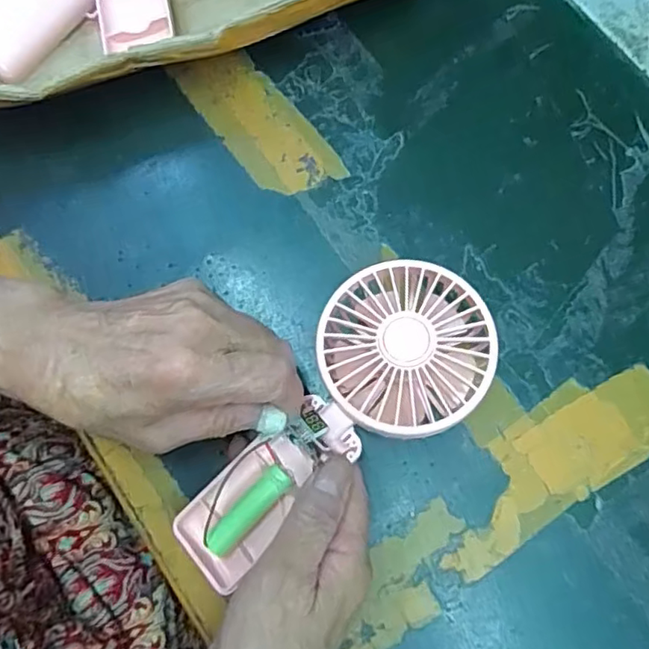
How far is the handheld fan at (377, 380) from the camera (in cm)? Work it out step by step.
Endpoints: (172, 527), (480, 296)
Physical size ≈ 18.9 cm
Apparent size = √((480 - 172)² + (527 - 296)²) = 385 px
Focal length ≈ 590 px
Depth = focal length × physical size / apparent size = 590 × 18.9 / 385 = 29.0 cm
